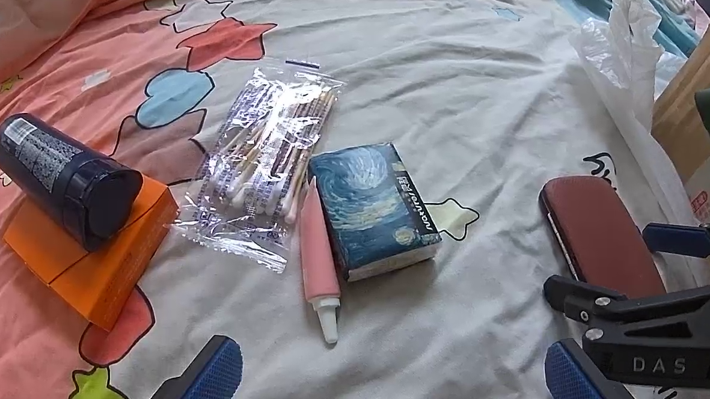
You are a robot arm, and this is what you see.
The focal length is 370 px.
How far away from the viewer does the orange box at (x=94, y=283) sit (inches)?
approx. 5.0 in
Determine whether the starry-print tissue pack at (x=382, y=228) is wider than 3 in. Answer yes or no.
no
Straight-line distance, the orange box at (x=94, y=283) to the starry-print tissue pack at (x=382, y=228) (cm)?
approx. 13.7 cm
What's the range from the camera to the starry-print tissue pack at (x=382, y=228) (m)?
approx. 0.161 m
